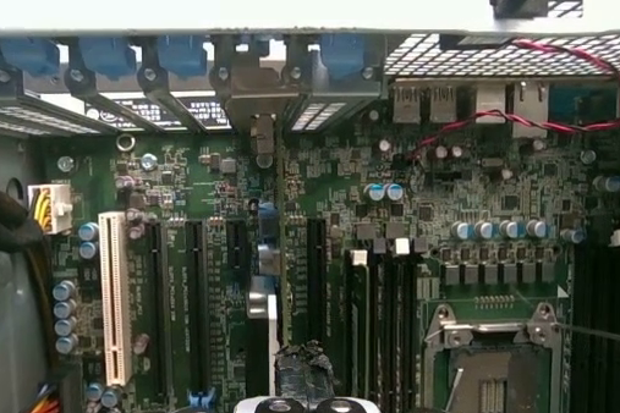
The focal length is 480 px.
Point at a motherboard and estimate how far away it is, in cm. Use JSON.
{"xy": [410, 257], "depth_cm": 24.3}
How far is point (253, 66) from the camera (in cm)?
13.7
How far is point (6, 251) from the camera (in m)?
0.191
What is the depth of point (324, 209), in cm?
25.2
